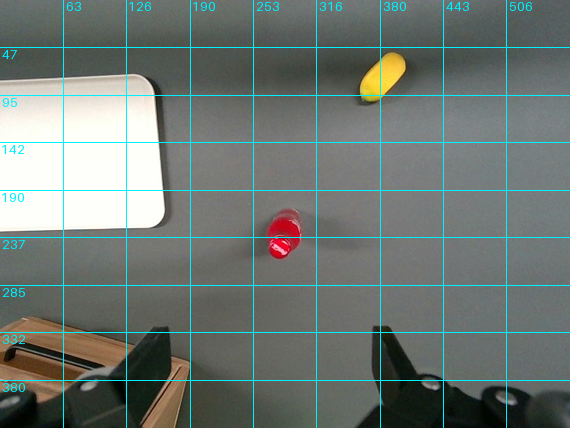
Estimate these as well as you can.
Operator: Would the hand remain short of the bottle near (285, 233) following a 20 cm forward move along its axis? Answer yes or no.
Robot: yes
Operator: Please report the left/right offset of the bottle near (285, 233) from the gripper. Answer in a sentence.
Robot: That's 0.3 cm to the right.
